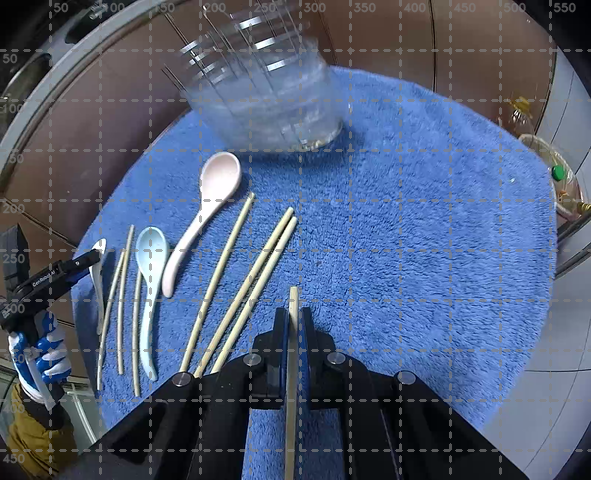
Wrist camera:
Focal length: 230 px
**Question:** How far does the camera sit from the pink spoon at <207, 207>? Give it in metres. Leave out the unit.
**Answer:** 0.190

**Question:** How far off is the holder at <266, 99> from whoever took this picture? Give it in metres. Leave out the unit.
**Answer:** 0.133

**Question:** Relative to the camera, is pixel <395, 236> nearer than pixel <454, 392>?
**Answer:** no

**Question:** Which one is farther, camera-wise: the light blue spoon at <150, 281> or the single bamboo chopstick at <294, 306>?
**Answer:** light blue spoon

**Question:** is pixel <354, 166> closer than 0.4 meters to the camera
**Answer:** yes

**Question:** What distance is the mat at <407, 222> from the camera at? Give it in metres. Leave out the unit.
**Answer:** 0.140

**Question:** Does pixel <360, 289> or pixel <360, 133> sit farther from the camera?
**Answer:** pixel <360, 133>

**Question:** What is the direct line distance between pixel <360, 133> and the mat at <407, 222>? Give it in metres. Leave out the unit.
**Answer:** 0.101

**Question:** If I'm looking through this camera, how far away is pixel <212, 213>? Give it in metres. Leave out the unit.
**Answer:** 0.190

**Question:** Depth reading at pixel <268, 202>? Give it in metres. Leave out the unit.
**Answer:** 0.181

